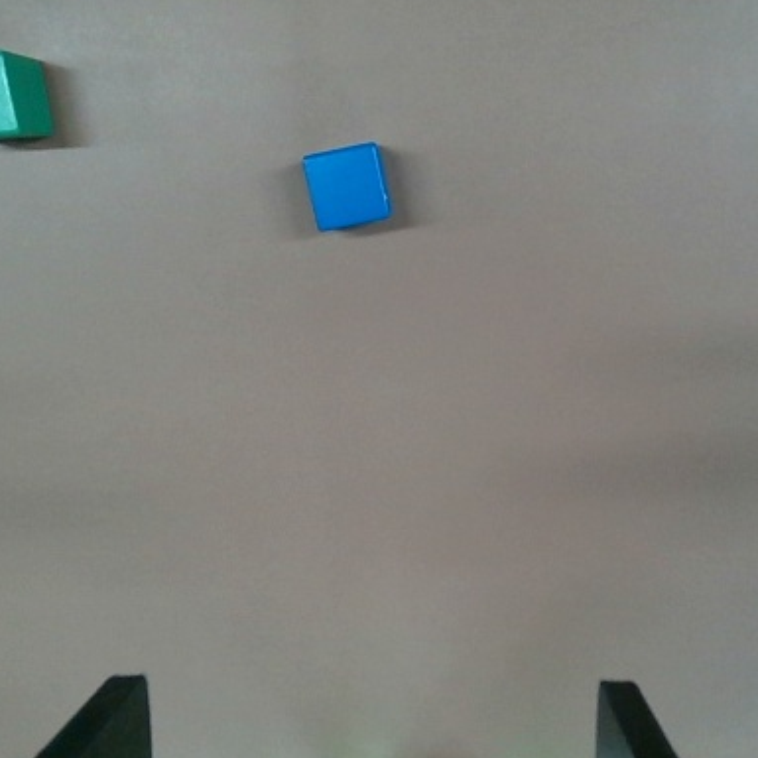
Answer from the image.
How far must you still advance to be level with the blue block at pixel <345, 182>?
36.4 cm

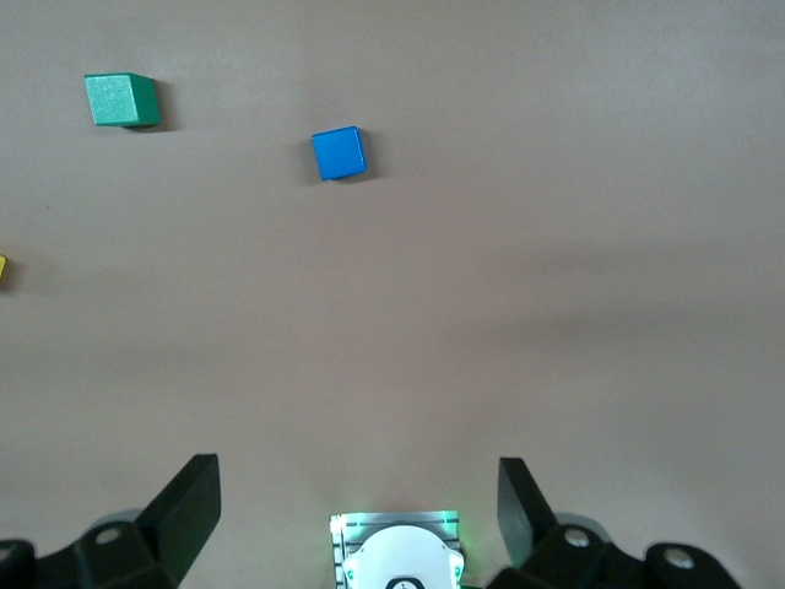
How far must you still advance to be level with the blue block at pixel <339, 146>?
37.4 cm

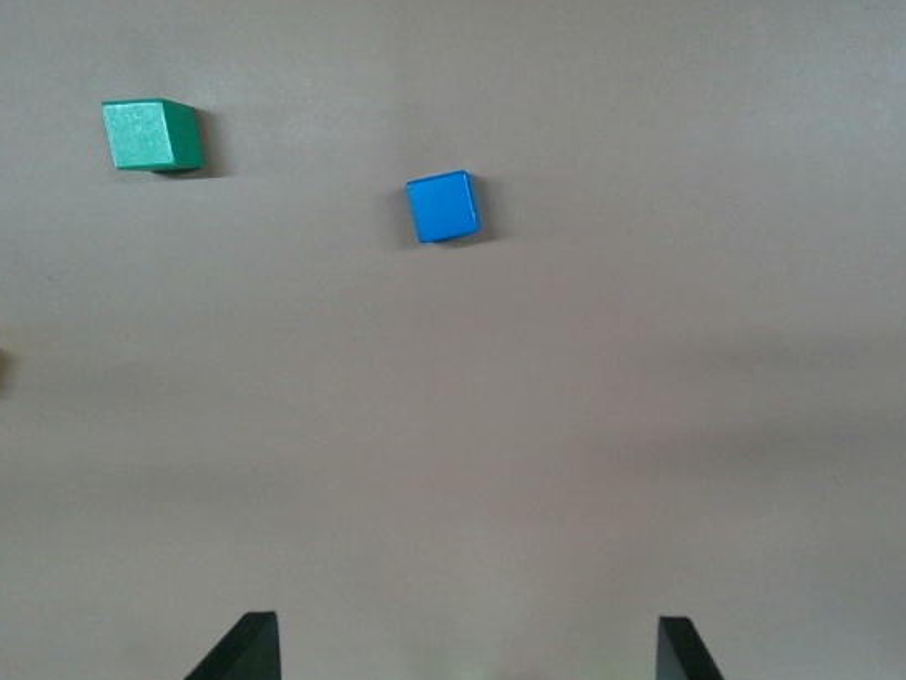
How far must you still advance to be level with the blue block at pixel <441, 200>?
38.0 cm

